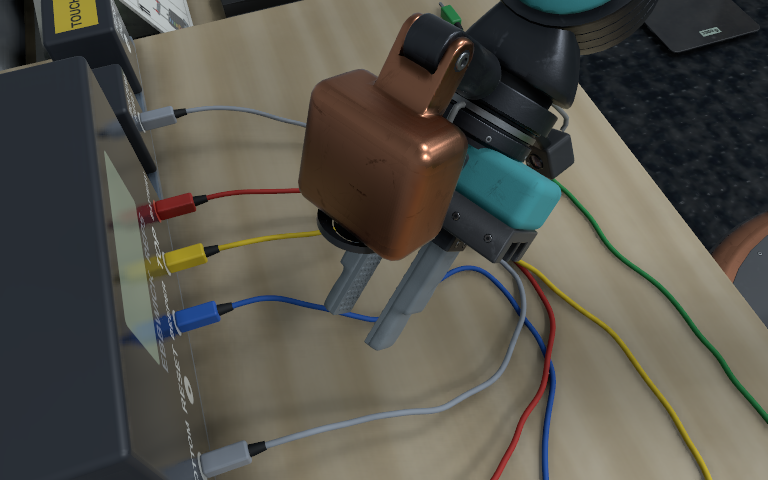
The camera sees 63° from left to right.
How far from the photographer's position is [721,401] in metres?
0.43

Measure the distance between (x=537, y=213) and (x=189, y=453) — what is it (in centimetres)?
23.0

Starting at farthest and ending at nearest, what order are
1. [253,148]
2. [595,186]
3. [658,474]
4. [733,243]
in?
1. [733,243]
2. [253,148]
3. [595,186]
4. [658,474]

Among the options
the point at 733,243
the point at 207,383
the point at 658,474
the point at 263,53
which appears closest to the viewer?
the point at 658,474

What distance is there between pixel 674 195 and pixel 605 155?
1099mm

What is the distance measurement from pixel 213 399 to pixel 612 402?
27.6cm

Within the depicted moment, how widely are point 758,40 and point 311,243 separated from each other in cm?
185.3

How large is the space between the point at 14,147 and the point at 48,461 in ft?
0.60

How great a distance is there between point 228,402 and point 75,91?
22.4 centimetres

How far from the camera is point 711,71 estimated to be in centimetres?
176.8

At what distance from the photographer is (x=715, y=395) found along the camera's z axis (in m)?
0.43

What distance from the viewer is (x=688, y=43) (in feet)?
5.91

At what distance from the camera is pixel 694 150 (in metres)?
1.61

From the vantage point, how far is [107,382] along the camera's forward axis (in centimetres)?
26.6

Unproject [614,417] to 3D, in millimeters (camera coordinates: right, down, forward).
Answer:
(156, 120, 424)

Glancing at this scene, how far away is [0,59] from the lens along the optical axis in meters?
0.70

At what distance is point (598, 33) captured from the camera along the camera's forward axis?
0.31 meters

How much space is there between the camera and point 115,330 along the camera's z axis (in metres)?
0.28

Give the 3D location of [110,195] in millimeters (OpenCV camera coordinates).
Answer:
(-151, -25, 346)

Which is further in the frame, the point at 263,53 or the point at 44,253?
the point at 263,53

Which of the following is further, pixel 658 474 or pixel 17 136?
pixel 658 474

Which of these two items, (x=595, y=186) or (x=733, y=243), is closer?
(x=595, y=186)

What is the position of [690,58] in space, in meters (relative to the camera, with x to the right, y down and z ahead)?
(0.879, -0.521, 1.801)
